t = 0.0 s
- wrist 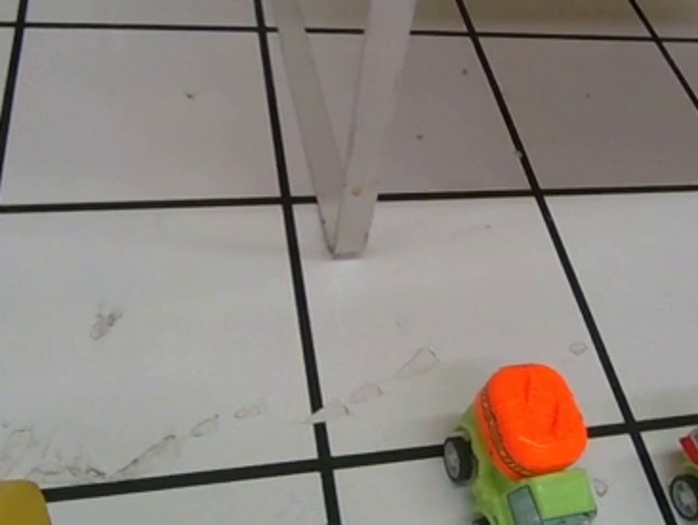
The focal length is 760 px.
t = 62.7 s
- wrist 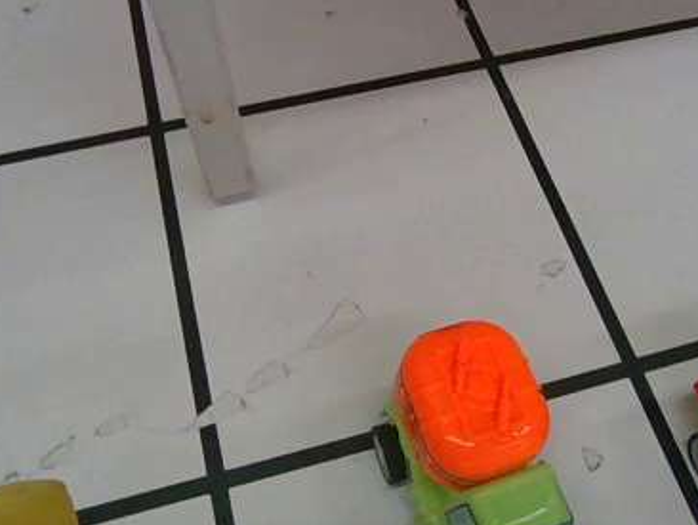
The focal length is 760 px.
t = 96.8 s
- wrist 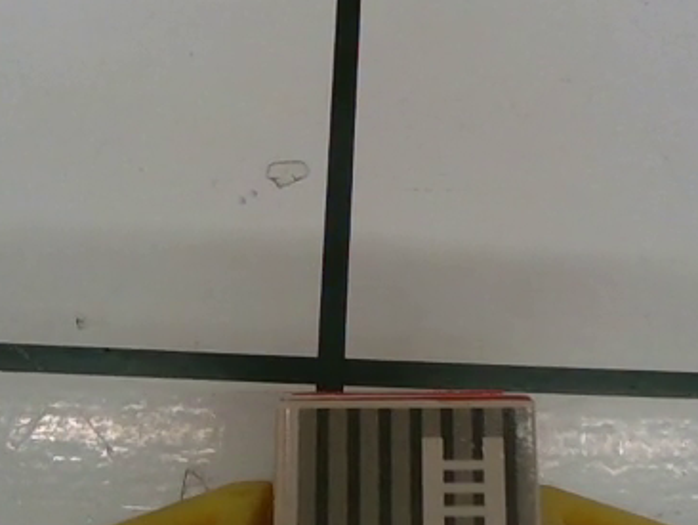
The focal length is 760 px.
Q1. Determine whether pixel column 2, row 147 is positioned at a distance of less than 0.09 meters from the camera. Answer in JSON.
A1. {"estimate": false}

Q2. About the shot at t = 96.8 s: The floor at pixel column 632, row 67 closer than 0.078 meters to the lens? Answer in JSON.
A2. {"estimate": false}

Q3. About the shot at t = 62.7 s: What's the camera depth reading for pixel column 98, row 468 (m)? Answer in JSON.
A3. {"estimate_m": 0.169}

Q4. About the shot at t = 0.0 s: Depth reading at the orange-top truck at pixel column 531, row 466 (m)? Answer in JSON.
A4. {"estimate_m": 0.192}

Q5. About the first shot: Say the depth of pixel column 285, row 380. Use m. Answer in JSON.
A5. {"estimate_m": 0.233}

